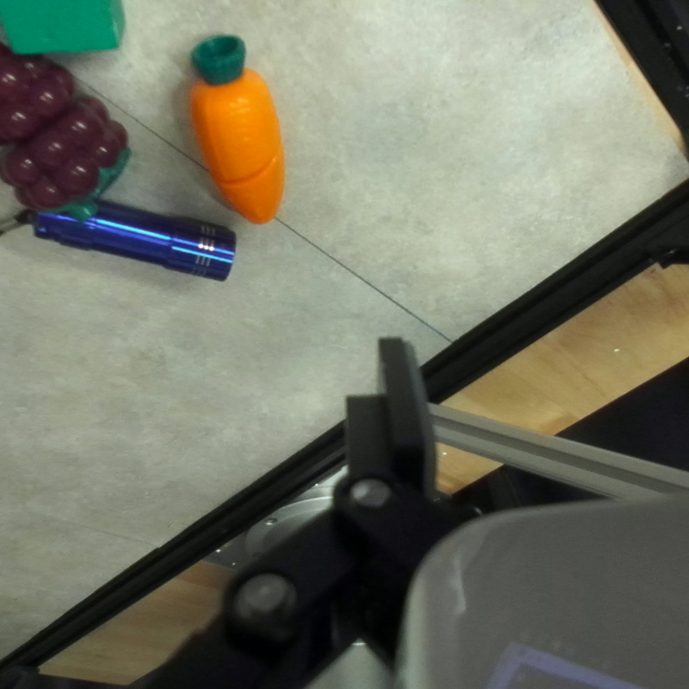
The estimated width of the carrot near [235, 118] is 1.3 in.
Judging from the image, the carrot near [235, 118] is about 3.1 in long.
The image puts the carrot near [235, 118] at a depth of 10.5 in.
